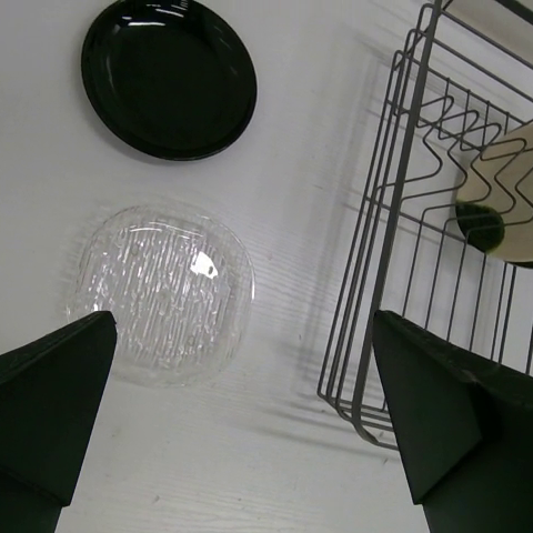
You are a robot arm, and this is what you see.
Q1. If the black plate seen at (169,77) swapped spots with whatever lies at the centre of the frame, would the centre item head left or right? Return JSON.
A1. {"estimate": "left"}

Q2. Should someone behind the camera, looking the same way, grab the black plate seen at (169,77) with their right or left hand if they want to reach across their body? Return JSON.
A2. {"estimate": "right"}

